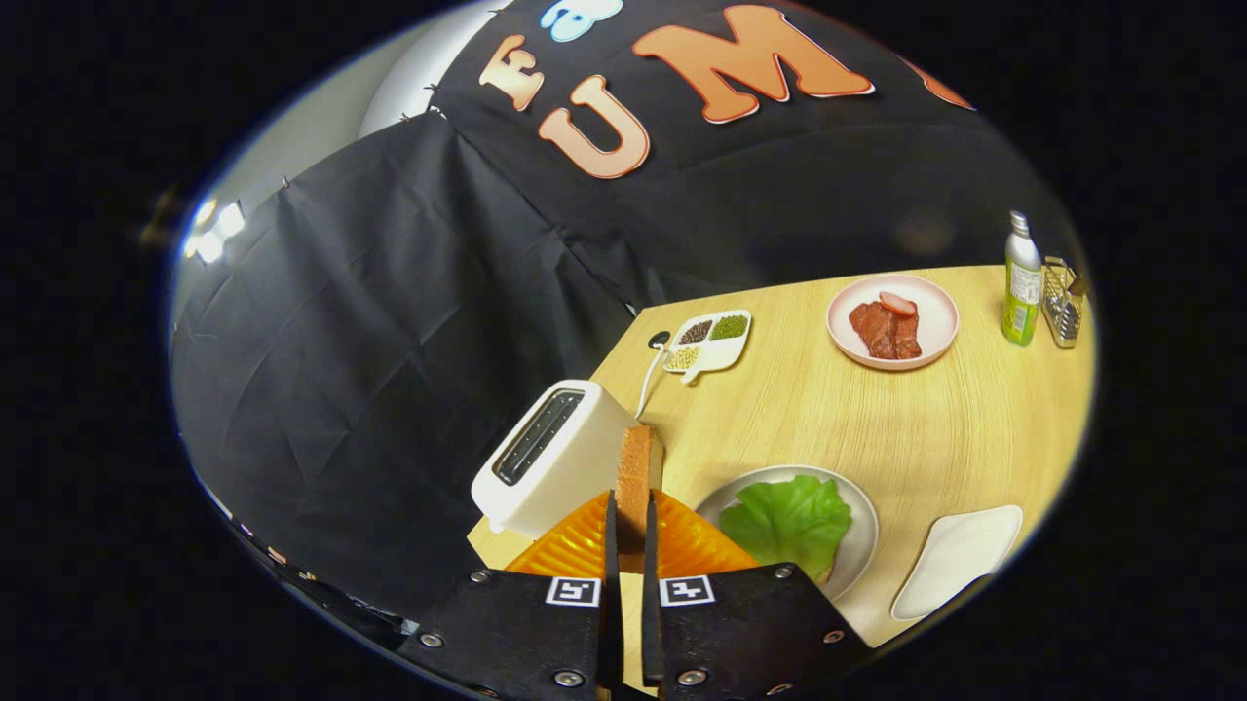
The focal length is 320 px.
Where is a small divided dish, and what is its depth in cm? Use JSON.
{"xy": [716, 351], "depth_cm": 54.1}
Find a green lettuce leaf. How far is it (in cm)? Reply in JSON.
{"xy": [785, 522], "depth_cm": 24.0}
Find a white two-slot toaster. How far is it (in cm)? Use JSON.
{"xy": [551, 465], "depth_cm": 29.4}
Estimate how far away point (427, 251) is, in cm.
80.2
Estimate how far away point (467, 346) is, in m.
0.89
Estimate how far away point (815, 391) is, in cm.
37.1
